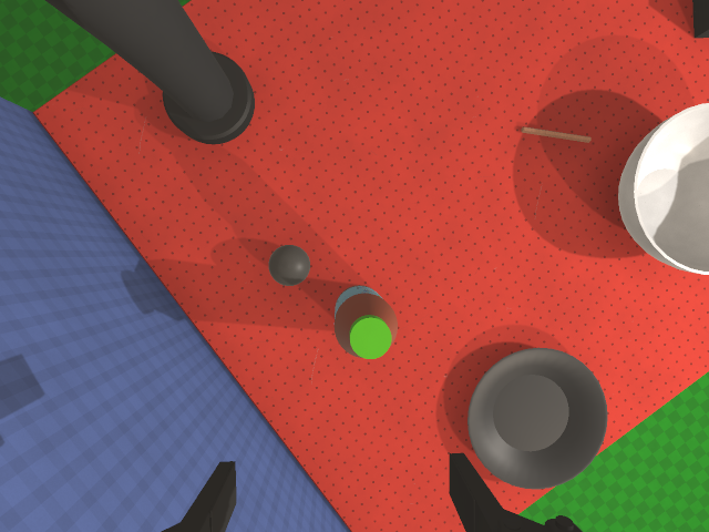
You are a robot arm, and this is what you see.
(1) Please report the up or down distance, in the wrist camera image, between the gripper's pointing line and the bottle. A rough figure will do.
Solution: up 30 mm
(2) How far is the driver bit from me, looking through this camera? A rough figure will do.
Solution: 427 mm
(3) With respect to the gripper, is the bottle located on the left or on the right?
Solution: right
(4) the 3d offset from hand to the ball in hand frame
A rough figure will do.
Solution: left 50 mm, up 69 mm and forward 237 mm
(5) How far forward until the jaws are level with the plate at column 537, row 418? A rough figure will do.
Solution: 272 mm
